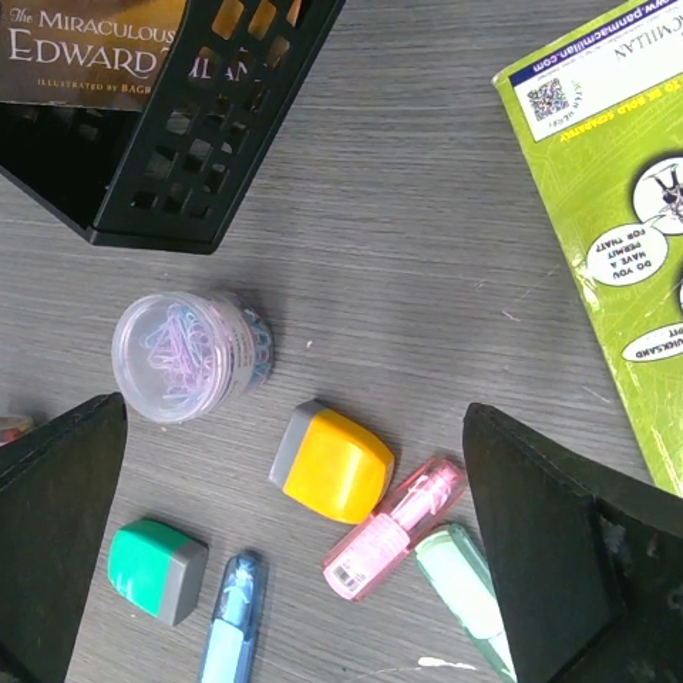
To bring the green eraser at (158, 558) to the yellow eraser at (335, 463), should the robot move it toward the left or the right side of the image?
Right.
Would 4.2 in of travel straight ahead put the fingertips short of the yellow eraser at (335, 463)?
No.
